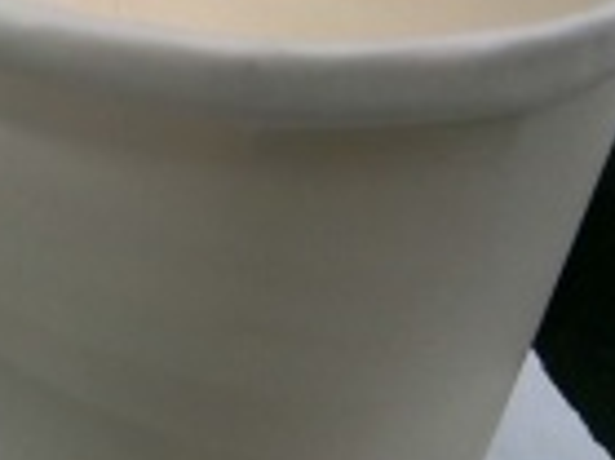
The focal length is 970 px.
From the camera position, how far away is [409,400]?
0.233ft

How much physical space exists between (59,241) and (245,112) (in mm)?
16

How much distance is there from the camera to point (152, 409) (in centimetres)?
6.6

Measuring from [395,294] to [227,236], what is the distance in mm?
12

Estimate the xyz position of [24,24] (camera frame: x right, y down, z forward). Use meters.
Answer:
(-0.015, -0.011, 0.048)

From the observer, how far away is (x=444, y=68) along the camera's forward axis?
5.0cm

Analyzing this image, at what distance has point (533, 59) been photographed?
5.3cm

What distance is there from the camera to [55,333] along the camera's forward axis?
0.207 ft

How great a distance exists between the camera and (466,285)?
6.5cm

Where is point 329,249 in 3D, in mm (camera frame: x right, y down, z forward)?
(1, 1, 57)

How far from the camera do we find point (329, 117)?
0.049 metres

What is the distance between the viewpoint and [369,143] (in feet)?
0.172

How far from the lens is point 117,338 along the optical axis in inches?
2.41

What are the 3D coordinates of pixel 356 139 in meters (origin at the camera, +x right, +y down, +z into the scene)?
(0.002, -0.005, 0.052)

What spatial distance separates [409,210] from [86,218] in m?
0.018
